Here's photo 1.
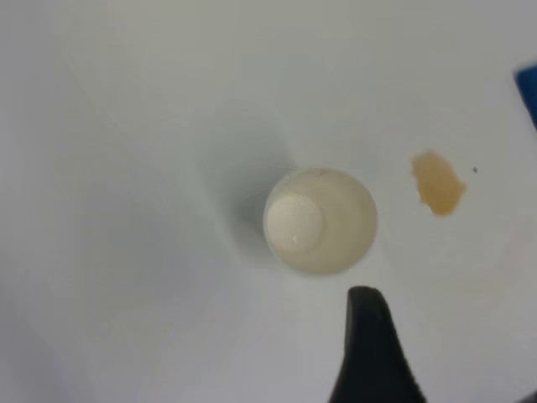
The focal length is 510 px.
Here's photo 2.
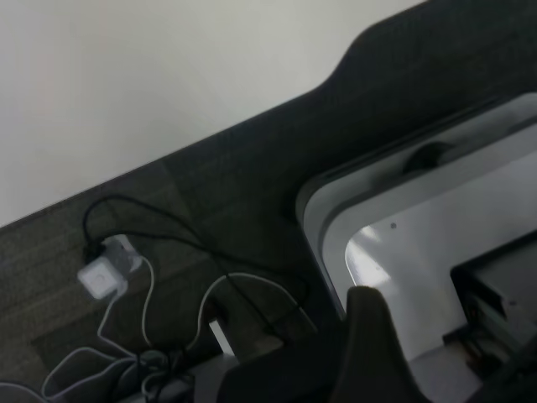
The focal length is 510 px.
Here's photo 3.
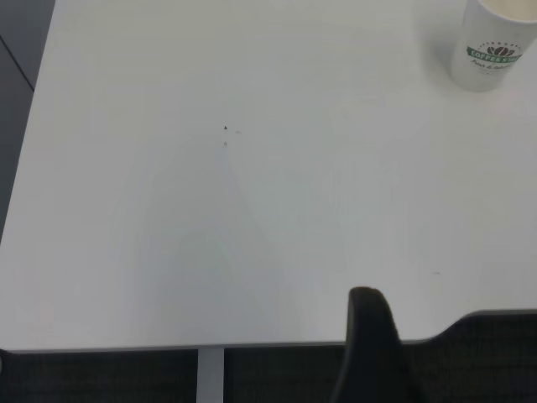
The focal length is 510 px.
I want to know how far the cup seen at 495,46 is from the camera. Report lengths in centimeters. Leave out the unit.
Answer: 52.1
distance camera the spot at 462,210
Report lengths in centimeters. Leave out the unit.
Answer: 52.6
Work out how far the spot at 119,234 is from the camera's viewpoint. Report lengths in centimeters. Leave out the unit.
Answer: 51.9
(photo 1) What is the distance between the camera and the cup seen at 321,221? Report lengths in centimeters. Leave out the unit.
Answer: 51.7
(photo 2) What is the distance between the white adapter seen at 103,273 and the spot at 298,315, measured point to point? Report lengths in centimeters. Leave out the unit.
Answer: 51.1
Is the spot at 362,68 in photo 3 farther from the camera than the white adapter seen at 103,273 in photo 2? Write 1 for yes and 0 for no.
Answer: 0
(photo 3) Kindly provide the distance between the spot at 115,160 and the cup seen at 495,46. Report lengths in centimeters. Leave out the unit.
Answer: 40.9
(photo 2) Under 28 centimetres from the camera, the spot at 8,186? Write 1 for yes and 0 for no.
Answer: 0
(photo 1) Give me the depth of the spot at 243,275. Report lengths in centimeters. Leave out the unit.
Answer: 50.1
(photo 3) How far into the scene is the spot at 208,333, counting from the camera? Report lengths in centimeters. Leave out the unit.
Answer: 47.3
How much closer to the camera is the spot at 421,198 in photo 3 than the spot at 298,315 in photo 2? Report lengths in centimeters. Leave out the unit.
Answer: 78.8
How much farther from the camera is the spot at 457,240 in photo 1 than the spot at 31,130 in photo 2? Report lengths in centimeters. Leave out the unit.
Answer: 14.3
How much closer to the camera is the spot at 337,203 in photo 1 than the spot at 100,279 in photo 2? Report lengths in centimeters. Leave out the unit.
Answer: 53.8
